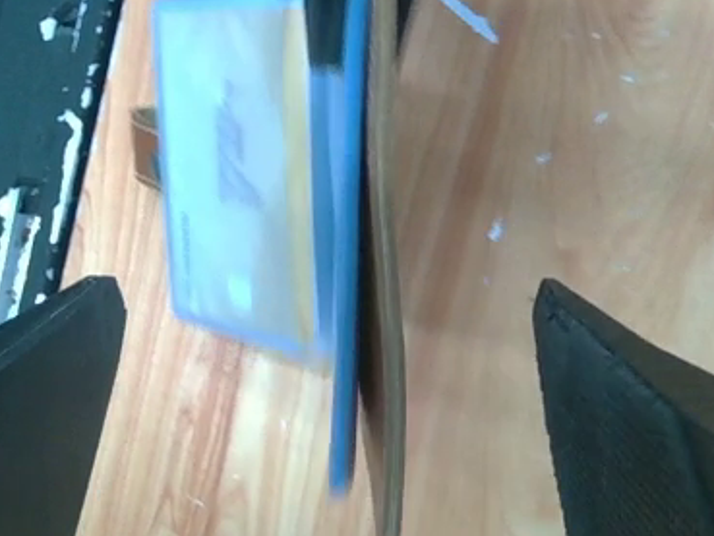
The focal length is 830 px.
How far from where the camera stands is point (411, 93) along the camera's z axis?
10.17 inches

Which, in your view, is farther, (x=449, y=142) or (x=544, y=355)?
(x=449, y=142)

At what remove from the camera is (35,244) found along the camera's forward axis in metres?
0.284

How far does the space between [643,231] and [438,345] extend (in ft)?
0.233

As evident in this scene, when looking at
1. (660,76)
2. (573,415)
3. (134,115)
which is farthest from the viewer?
(134,115)

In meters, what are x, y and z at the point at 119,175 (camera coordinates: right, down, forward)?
(-0.080, -0.031, 0.277)

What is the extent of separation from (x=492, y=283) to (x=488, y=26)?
80mm

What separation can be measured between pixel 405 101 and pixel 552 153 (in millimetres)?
48

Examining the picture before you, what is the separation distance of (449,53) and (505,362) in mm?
97

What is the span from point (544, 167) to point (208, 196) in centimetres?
10.3

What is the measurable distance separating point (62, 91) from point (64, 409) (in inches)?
7.17

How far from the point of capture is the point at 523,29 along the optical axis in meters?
0.251

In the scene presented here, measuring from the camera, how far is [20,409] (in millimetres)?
110

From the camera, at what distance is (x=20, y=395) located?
0.359 ft

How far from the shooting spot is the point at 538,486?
0.260 meters

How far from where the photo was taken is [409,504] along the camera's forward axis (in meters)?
0.267

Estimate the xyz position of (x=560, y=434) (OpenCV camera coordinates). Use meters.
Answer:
(0.032, 0.026, 0.135)

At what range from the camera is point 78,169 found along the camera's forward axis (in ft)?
0.919

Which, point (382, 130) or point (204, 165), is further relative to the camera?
point (204, 165)

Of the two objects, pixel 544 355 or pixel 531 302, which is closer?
pixel 544 355

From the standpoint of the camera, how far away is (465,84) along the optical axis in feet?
0.838

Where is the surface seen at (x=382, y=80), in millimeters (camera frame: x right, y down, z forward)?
(4, -29, 127)

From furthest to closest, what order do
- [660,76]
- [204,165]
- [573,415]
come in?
[660,76] → [204,165] → [573,415]
